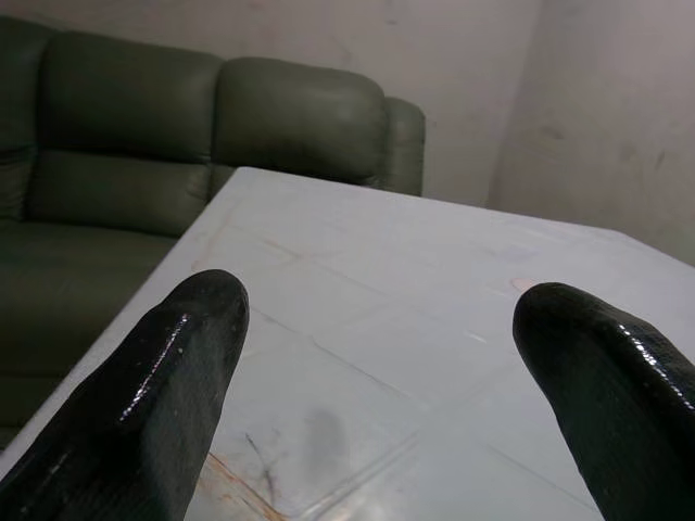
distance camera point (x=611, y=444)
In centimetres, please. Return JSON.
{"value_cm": 7.1}

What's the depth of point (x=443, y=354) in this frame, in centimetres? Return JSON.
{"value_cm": 33.6}

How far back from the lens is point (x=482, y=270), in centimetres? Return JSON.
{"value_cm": 52.3}

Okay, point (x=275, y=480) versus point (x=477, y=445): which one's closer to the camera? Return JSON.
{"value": "point (x=275, y=480)"}

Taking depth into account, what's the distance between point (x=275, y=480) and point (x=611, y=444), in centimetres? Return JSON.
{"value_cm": 17.3}

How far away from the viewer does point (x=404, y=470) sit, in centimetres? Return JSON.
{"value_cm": 22.6}

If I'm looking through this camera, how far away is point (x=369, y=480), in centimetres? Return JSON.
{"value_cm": 21.6}

